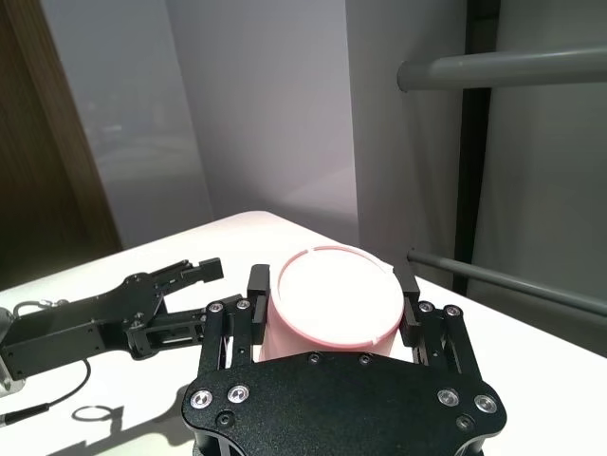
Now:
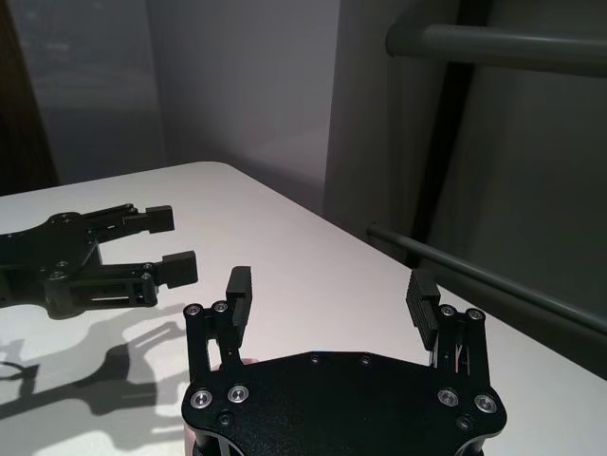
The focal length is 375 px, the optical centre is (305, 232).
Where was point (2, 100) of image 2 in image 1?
[74, 182]
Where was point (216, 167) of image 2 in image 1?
[256, 216]
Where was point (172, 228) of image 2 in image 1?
[221, 276]
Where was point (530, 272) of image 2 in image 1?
[585, 280]
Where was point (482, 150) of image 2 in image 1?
[512, 164]
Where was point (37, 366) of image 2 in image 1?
[122, 407]
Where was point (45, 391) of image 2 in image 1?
[130, 428]
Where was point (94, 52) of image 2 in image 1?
[143, 130]
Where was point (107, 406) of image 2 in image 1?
[181, 437]
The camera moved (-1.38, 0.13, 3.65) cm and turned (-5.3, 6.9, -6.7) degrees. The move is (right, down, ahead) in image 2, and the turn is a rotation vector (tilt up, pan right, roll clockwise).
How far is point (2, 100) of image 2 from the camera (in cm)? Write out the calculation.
In image 1: (74, 182)
Lens distortion: small
Corrected for the turn = (74, 182) rotated by (5.3, -6.9, 6.7) degrees = (11, 107)
Shift in x = 11 - 2 = 9 px, too small to triangulate
Depth ≈ 67.0 cm
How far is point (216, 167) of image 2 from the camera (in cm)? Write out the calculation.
In image 1: (256, 216)
Lens distortion: small
Corrected for the turn = (256, 216) rotated by (5.3, -6.9, 6.7) degrees = (213, 172)
Shift in y = 172 - 167 = 5 px, too small to triangulate
Depth ≈ 68.9 cm
